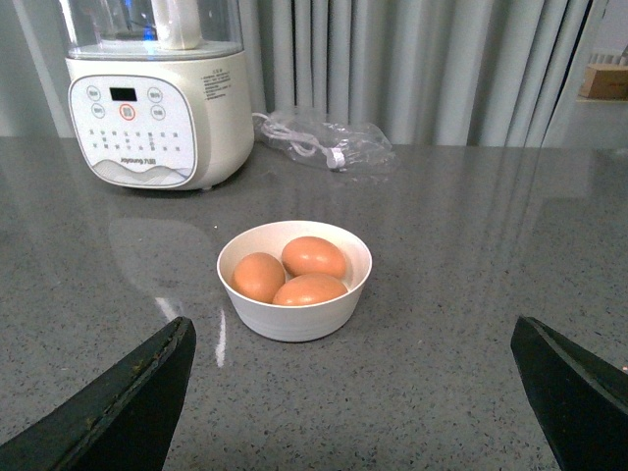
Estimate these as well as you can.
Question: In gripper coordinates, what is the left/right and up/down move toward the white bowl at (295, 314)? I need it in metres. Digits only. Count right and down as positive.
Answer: -0.021, 0.105

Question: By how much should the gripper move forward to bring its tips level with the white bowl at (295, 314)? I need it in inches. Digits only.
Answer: 5.0

